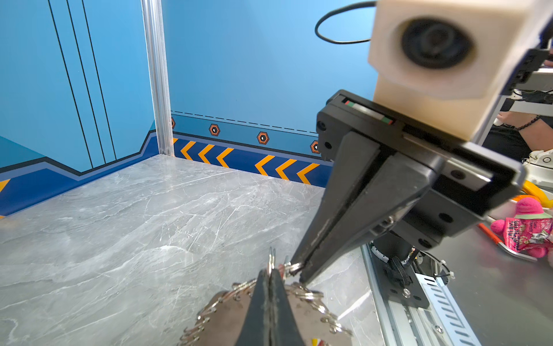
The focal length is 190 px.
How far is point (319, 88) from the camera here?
2.015 feet

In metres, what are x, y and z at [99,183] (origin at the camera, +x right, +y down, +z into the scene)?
(-0.461, 0.036, 0.526)

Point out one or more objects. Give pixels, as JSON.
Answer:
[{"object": "ring chain", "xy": [311, 295]}]

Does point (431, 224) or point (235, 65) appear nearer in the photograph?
point (431, 224)

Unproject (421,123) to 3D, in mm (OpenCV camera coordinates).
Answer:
(88, -25, 111)

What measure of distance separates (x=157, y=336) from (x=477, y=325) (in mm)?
455

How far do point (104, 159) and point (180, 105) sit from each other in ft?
0.998

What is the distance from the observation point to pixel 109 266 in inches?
12.33

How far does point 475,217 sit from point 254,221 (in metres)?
0.389

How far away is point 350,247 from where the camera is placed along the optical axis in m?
0.116

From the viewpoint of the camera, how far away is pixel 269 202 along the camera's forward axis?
1.737ft

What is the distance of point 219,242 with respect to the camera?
0.384 meters

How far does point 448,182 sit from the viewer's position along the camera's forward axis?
10.6 centimetres

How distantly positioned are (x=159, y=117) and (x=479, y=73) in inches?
34.09

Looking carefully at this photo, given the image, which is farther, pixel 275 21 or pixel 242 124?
pixel 242 124

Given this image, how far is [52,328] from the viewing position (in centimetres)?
23.4

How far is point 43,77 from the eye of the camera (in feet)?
1.434

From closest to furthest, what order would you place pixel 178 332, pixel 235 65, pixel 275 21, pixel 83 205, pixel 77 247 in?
pixel 178 332 → pixel 77 247 → pixel 83 205 → pixel 275 21 → pixel 235 65
